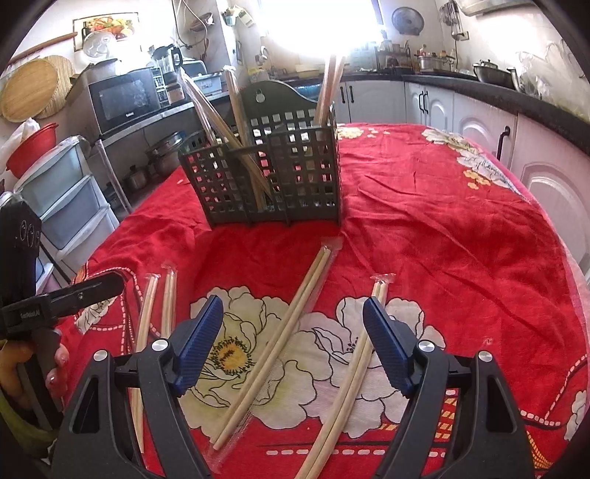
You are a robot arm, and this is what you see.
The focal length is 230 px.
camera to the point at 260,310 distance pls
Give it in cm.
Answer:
17.6 centimetres
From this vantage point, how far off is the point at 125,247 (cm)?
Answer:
30.4 centimetres
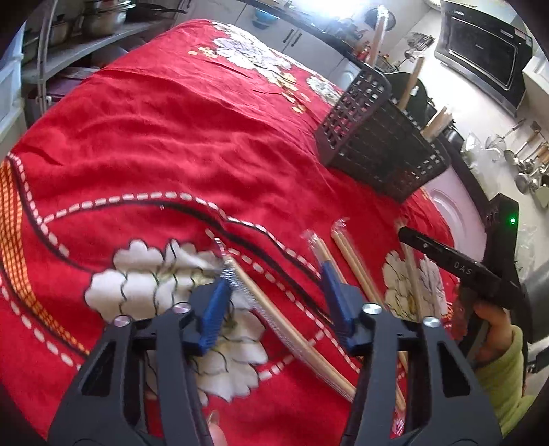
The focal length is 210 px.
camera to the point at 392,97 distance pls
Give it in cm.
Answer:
21.7 centimetres
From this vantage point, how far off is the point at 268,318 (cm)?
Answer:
10.2 centimetres
